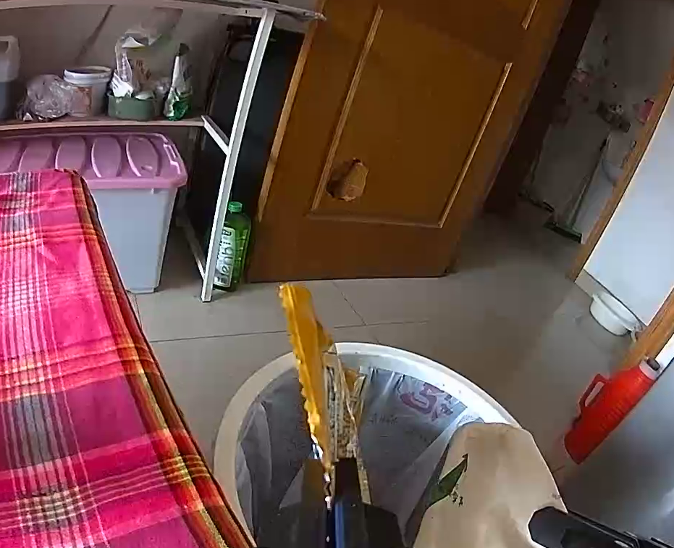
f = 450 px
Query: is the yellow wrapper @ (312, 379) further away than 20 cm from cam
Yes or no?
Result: no
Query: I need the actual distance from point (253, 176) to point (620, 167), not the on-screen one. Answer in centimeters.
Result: About 313.5 cm, straight-line.
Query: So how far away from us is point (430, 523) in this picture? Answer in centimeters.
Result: Estimated at 17.1 cm.
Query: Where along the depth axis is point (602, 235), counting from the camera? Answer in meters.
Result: The camera is 2.109 m from point (602, 235).
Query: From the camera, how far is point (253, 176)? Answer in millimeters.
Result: Roughly 1108 mm.
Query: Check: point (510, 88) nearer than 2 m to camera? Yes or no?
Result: yes
